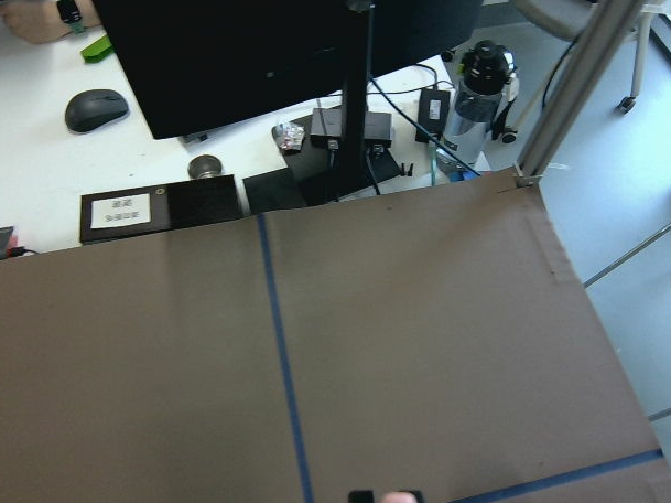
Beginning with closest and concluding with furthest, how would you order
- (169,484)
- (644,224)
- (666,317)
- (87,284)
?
(169,484) < (87,284) < (666,317) < (644,224)

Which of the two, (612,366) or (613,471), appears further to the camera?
(612,366)

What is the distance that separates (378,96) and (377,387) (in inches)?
22.19

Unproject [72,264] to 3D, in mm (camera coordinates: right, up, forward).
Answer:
(-343, -16, 668)

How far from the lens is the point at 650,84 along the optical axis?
2.057 meters

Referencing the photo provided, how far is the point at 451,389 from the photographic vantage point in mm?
601

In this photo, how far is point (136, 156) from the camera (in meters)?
0.875

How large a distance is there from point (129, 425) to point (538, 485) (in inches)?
18.00

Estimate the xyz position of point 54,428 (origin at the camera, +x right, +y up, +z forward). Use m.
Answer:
(-0.314, -0.198, 0.573)

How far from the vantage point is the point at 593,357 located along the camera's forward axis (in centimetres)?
62.2

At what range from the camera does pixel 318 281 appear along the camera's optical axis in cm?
66.2

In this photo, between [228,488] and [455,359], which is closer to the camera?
[228,488]

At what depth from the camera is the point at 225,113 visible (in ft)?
2.317

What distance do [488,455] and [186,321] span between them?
1.271ft

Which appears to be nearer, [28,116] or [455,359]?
[455,359]

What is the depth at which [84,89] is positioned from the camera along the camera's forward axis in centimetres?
93.9

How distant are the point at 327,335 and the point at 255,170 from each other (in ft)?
1.191

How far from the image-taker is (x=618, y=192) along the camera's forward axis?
1805 mm

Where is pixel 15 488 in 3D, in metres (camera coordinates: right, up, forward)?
(-0.340, -0.252, 0.545)

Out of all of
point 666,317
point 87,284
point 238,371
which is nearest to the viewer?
point 238,371

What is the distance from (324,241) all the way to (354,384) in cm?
19.5

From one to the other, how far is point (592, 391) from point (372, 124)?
0.537 m

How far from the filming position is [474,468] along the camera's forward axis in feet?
1.846
